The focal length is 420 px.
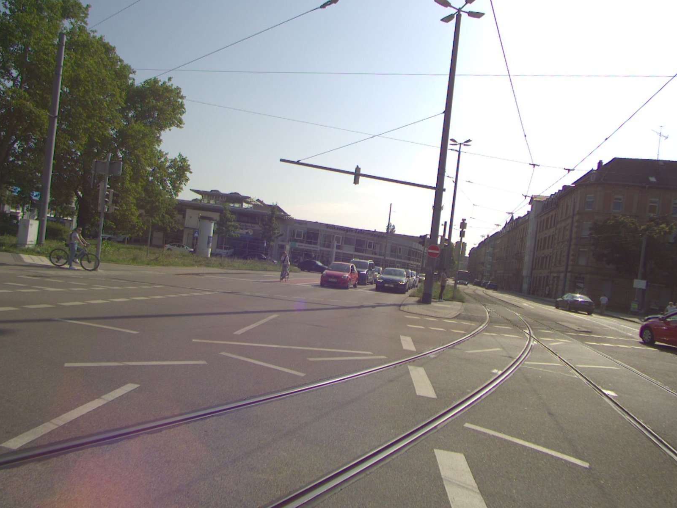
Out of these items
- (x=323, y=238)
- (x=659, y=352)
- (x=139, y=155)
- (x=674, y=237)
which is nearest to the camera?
(x=659, y=352)

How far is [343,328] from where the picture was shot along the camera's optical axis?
28.8 feet

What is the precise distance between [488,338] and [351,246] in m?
60.6

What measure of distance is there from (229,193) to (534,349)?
67.5m

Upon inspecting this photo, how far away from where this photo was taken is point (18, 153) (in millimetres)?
31479

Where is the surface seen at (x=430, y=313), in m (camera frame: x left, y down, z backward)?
(-3.17, 1.99, -14.40)

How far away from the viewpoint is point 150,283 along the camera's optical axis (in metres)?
12.9

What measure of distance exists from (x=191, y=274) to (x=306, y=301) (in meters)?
8.56

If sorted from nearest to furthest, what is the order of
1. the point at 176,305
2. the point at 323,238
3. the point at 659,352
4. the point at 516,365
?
the point at 516,365
the point at 176,305
the point at 659,352
the point at 323,238

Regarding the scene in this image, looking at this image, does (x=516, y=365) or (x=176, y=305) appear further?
(x=176, y=305)

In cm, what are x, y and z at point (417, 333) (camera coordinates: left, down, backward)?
(-181, 175, -958)

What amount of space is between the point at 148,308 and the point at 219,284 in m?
8.07

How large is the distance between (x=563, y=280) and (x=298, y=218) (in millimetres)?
40477

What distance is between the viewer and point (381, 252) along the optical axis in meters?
76.9

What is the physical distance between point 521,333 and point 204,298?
925 centimetres

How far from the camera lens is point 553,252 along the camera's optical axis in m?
66.8

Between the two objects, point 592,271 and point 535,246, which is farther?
point 535,246

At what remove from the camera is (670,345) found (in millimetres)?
15773

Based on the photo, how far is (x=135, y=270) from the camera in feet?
57.8

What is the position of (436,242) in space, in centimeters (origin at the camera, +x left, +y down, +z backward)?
(-459, -51, -1982)

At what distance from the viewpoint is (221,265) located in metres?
28.6

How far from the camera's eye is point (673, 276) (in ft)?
156

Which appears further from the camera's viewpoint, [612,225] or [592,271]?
[592,271]
